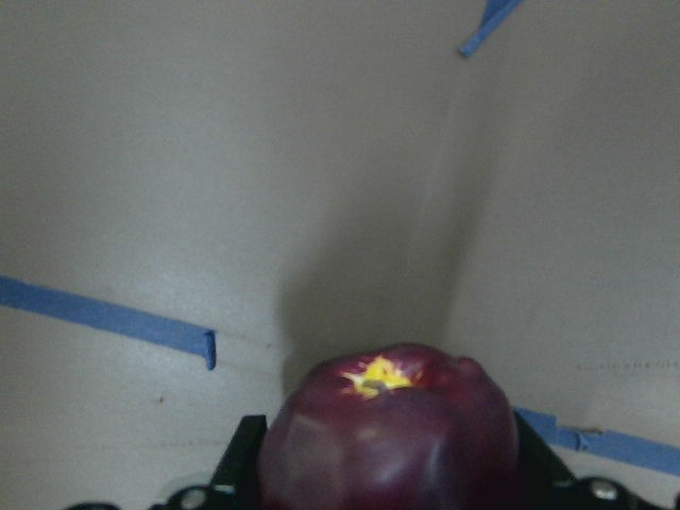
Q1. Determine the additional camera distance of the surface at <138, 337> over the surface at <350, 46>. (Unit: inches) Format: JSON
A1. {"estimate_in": 1.1}

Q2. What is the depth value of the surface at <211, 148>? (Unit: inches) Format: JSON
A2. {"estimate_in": 5.5}

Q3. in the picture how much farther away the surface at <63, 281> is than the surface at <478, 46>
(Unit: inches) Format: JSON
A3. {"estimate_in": 1.0}

